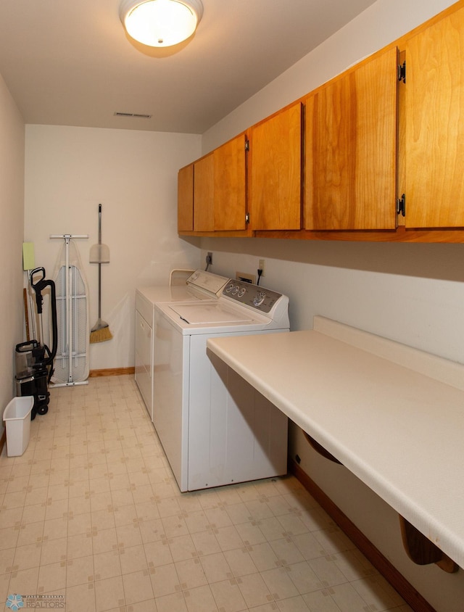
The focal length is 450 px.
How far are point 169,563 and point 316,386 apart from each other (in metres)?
1.09

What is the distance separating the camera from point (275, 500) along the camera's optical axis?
2.45 meters

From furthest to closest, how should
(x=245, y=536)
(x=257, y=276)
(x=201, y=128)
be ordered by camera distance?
(x=201, y=128) → (x=257, y=276) → (x=245, y=536)

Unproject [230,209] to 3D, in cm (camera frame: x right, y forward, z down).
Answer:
(-1, 272, -58)

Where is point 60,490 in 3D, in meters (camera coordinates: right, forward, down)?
(-0.94, 2.49, 1.02)

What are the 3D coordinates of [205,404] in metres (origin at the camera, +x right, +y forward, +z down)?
(-0.14, 2.46, 0.54)

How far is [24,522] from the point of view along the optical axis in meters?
2.21

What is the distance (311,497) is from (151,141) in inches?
136

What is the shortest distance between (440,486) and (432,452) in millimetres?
155

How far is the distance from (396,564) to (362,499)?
0.95 ft

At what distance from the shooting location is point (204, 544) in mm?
2086

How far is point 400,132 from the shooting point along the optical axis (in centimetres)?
138

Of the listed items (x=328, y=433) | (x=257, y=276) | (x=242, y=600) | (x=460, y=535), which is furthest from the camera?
(x=257, y=276)

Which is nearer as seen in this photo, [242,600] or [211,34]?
[242,600]

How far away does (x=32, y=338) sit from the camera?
4094 millimetres

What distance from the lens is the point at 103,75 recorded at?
280 cm

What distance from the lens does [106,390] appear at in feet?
13.4

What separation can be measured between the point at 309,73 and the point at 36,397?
2.90 m

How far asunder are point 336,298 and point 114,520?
1.56 metres

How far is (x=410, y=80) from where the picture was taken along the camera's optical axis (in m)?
1.31

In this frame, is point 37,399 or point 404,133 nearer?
point 404,133

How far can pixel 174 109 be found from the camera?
3.54 meters

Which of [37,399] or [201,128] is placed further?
[201,128]
